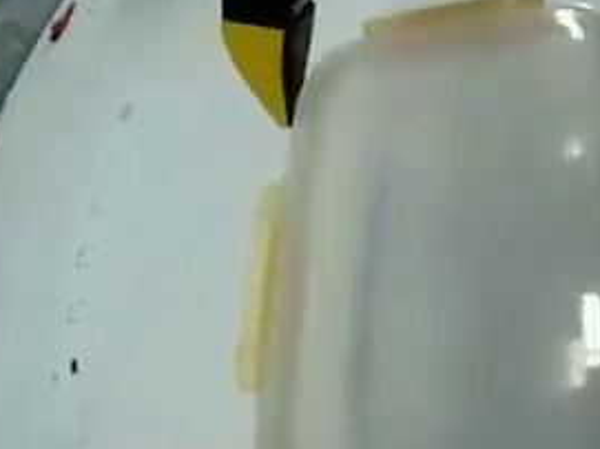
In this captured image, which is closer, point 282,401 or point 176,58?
point 282,401

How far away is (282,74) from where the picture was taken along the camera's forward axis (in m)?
0.14

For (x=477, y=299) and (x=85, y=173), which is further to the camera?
(x=85, y=173)

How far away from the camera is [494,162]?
16.3 centimetres

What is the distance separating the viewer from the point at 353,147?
0.634 feet

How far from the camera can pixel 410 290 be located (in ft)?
0.55

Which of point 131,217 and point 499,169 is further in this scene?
point 131,217

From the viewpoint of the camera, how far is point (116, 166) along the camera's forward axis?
14.06 inches

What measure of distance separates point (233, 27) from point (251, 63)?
13mm

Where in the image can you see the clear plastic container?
(468,306)

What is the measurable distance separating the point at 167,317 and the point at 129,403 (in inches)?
2.34

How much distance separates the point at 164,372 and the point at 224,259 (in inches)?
2.80

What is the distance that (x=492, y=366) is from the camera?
0.14 meters

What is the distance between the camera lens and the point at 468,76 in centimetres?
17.5

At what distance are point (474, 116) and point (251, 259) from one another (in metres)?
0.13

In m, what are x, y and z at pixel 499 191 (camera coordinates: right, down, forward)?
(0.072, -0.013, 0.159)

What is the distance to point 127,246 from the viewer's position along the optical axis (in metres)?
0.30

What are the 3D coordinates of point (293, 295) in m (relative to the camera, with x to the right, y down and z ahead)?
(-0.003, 0.029, 0.193)
